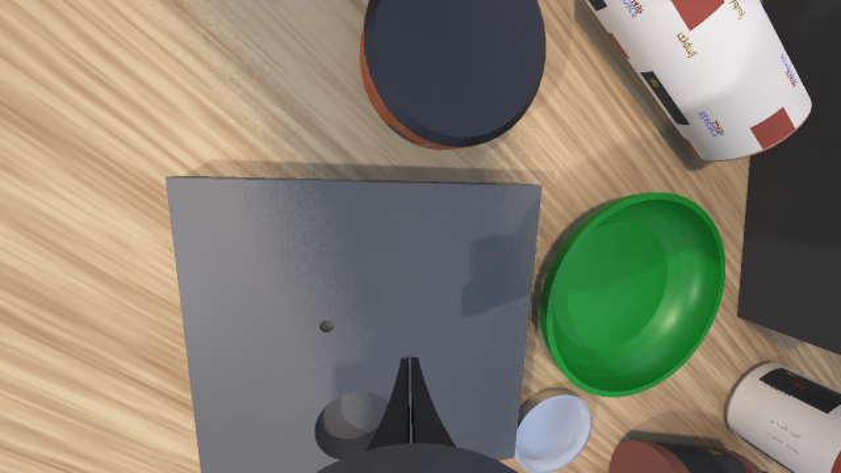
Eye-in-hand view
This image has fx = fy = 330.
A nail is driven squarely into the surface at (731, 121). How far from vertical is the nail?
56°
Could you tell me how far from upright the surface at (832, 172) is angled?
0°
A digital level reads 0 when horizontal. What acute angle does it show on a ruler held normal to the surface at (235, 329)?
90°
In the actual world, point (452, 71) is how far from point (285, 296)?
130 millimetres
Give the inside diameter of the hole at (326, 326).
7 millimetres
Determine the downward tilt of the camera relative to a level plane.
72°
